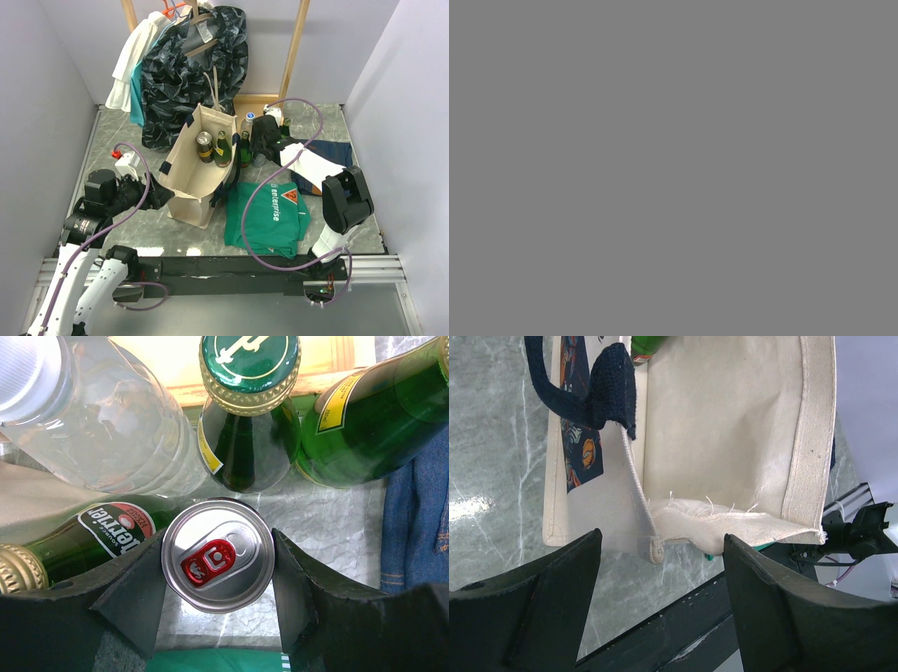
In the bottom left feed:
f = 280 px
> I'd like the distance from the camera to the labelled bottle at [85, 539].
roughly 11.8 centimeters
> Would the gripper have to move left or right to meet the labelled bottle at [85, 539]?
left
